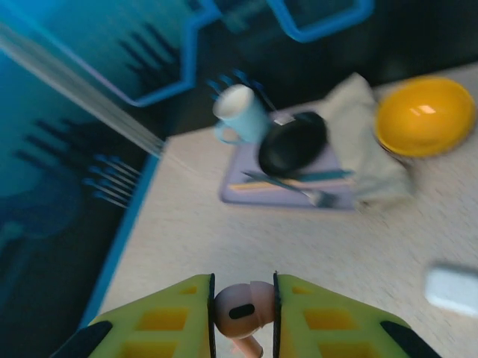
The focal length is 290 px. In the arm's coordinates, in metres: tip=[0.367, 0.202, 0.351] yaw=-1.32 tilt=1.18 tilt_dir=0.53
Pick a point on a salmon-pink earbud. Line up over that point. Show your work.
Salmon-pink earbud: at (239, 307)
Spot straight below the gripper: (244, 290)
Gap right in the picture ≈ 0.003 m
Gap up in the picture ≈ -0.007 m
Picture right, in the arm's axes = (cos(yaw), sin(yaw)) = (cos(-1.32), sin(-1.32)) = (0.248, -0.969)
Picture up, in the arm's axes = (-sin(yaw), cos(yaw)) = (0.969, 0.248)
Move = gap right × picture right + gap up × picture up = 0.003 × (0.248, -0.969) + (-0.007) × (0.969, 0.248) = (-0.006, -0.005) m
Target = tip + move = (0.367, 0.202) + (-0.006, -0.005) = (0.361, 0.197) m
Length of the move = √((-0.006)² + (-0.005)²) = 0.008 m
Lined up to begin with (within 0.02 m)? 0.008 < 0.02, so yes
